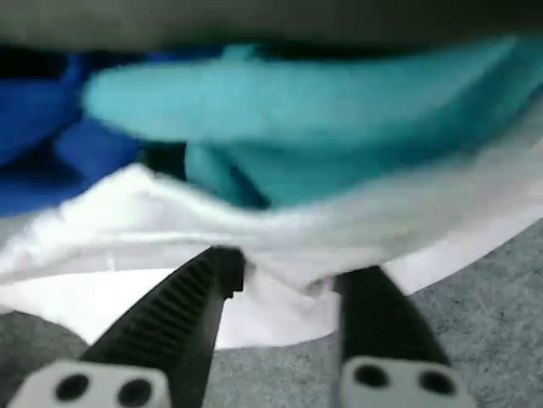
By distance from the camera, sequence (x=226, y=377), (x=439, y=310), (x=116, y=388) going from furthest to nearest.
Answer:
1. (x=226, y=377)
2. (x=439, y=310)
3. (x=116, y=388)

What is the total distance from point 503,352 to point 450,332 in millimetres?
31

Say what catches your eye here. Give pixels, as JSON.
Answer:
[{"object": "teal shirt", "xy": [322, 127]}, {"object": "white shirt", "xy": [280, 256]}]

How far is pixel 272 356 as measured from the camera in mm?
205

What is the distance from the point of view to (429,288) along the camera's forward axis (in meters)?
0.18

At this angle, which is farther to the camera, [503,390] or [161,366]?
[503,390]

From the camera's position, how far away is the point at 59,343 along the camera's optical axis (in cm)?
20.5

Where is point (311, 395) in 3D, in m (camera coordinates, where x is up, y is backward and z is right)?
(-0.110, -0.217, 0.025)

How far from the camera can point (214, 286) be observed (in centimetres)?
10.9

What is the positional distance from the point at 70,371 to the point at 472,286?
0.17 m

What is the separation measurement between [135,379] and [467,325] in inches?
6.59

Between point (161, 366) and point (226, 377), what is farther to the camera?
point (226, 377)

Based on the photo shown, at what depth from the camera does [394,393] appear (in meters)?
0.07

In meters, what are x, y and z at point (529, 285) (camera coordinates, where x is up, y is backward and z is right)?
(-0.038, -0.173, 0.118)

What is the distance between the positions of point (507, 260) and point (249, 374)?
14.1 cm

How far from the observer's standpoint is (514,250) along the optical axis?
16.5 cm

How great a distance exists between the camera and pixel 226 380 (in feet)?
0.71

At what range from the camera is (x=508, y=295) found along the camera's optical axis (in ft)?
0.58
